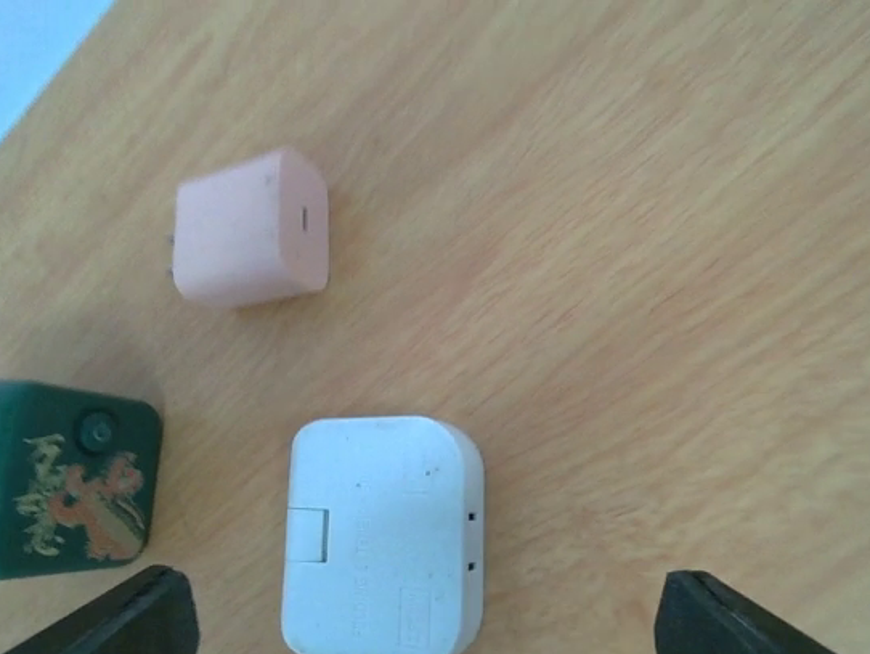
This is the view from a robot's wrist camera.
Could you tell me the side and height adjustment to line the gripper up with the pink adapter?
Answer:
5.4 cm to the left; 3.3 cm up
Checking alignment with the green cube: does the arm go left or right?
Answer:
left
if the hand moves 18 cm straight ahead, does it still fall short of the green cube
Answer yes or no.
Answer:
no
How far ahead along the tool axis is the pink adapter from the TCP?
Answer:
roughly 11.8 cm
